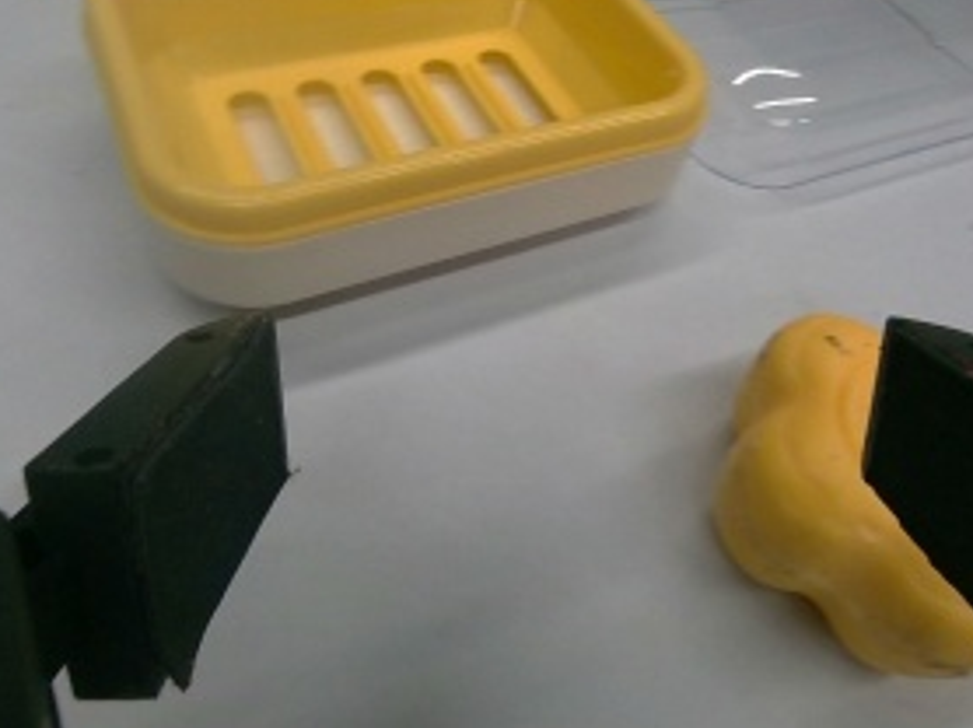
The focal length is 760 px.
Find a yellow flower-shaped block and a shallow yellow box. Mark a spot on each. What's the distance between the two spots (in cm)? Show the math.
Yellow flower-shaped block: pixel (813, 533), depth ≈ 12.0 cm
Shallow yellow box: pixel (404, 92), depth ≈ 20.1 cm
Offset across the image ≈ 12.0 cm
Depth offset = 20.1 − 12.0 = 8.1 cm
Straight-line distance = √(offset across the image² + depth offset²) = √(12.0² + 8.1²) = 14.5 cm
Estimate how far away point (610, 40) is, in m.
0.20
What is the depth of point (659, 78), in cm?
18.6
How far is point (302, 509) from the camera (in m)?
0.14
